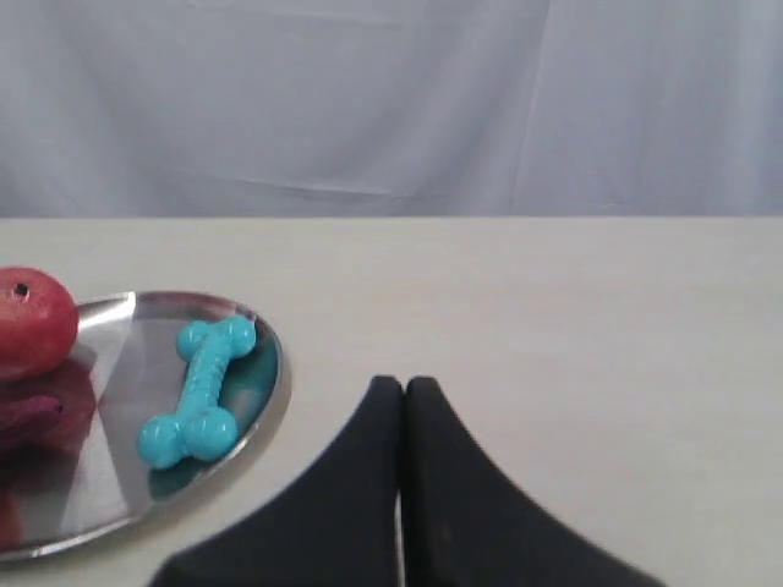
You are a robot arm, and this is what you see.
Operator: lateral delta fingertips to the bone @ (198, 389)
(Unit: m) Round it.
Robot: Left: 0.13 m.
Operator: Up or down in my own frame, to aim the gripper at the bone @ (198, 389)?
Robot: Down.
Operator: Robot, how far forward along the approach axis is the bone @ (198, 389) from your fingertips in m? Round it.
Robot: 0.25 m.
